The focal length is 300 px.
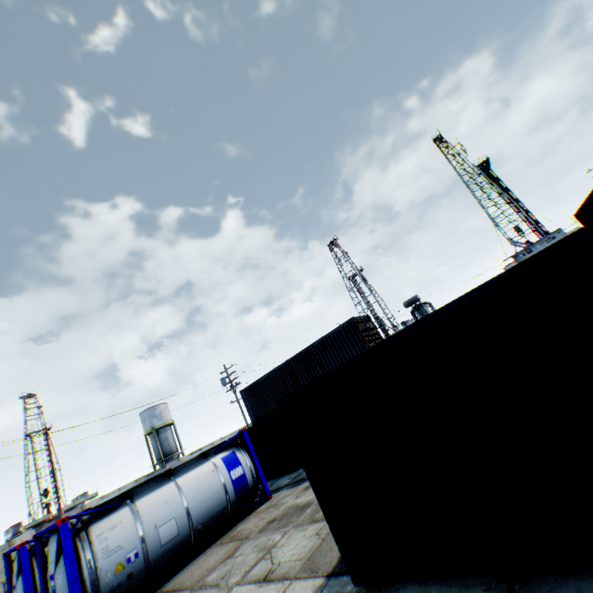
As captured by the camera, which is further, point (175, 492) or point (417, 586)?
point (175, 492)

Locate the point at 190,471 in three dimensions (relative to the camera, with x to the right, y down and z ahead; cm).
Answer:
(-401, 661, 1122)

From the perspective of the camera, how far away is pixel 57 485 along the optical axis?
68.3 meters

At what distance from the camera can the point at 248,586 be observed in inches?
248

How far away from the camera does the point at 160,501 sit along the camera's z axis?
9.89 meters

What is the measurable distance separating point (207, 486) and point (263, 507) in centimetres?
248

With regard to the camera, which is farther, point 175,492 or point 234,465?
point 234,465

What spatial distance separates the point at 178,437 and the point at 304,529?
44.5 metres

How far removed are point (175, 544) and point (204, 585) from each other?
2748 millimetres

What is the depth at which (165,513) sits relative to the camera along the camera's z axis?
974cm

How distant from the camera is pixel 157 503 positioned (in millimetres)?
9812

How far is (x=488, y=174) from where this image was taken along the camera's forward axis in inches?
2095

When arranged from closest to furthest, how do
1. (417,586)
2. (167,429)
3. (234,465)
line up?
(417,586)
(234,465)
(167,429)

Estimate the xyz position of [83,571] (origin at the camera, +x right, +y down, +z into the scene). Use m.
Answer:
(-5.63, 7.27, 7.85)

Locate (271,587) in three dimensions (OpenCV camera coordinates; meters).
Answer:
(-0.48, 5.67, 5.77)

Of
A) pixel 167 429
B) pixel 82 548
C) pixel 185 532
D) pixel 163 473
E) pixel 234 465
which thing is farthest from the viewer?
pixel 167 429

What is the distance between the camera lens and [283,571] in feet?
20.2

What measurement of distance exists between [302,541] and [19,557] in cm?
1133

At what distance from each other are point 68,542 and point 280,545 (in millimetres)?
5704

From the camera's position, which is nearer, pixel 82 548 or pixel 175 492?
pixel 82 548

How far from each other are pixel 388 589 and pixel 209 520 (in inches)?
345

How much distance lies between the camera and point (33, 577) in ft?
34.3

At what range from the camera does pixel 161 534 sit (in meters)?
9.39
